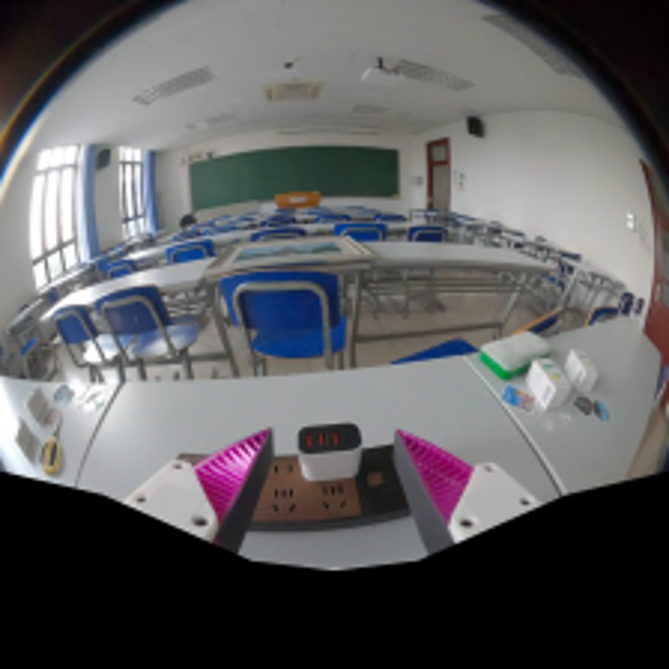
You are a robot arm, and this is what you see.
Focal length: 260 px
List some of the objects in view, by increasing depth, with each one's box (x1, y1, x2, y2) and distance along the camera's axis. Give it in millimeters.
1. white small box: [526, 358, 570, 409], 284 mm
2. blue chair: [514, 308, 564, 334], 491 mm
3. blue chair: [218, 272, 346, 373], 821 mm
4. blue chair: [391, 337, 478, 364], 1041 mm
5. blue chair: [96, 287, 200, 379], 1134 mm
6. blue chair: [108, 260, 137, 278], 1396 mm
7. blue chair: [167, 239, 215, 263], 1620 mm
8. blue chair: [334, 221, 388, 242], 1720 mm
9. blue chair: [406, 224, 448, 242], 1745 mm
10. blue curtain: [143, 152, 161, 233], 5066 mm
11. green chalkboard: [191, 146, 400, 212], 5814 mm

